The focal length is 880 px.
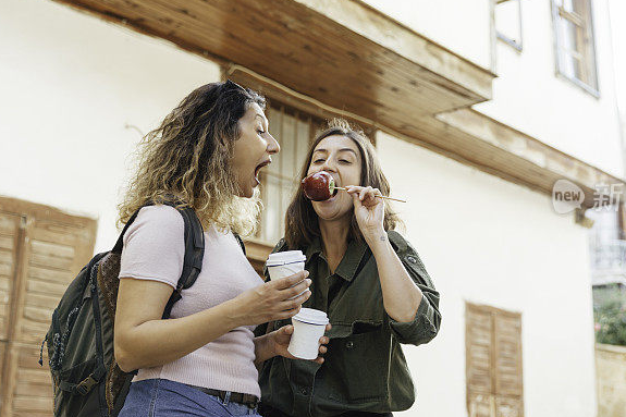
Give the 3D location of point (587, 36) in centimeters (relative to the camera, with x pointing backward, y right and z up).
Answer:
(-1231, 388, 244)

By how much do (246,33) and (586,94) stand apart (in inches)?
241

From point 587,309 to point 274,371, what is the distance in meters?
9.72

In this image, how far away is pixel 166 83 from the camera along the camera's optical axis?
7269mm

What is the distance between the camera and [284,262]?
2.47 m

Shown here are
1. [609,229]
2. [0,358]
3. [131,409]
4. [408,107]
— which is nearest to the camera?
[131,409]

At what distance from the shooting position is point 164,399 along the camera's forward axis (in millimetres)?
2305

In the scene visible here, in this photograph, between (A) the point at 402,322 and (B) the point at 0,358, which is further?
(B) the point at 0,358

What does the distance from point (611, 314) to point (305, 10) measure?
1077 cm

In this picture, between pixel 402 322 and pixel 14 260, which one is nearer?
pixel 402 322

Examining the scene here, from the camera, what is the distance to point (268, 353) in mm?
2728

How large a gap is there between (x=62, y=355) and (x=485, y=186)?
28.0ft

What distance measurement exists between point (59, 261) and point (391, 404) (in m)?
4.07

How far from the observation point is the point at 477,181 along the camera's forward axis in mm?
10403

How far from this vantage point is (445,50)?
7.99 metres

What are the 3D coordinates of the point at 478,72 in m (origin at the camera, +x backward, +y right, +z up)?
(-8.35, 1.58, 1.30)

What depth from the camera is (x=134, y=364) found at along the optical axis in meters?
2.26

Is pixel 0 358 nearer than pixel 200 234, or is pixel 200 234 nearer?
pixel 200 234

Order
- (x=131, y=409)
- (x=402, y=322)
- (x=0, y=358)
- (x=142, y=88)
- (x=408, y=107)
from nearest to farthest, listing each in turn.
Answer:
(x=131, y=409)
(x=402, y=322)
(x=0, y=358)
(x=142, y=88)
(x=408, y=107)

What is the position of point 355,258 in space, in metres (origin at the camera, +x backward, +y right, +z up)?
(-3.06, 0.15, -0.17)

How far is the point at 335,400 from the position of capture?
283 cm

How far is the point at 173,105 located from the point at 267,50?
3.03 feet

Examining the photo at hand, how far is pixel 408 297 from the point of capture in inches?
109
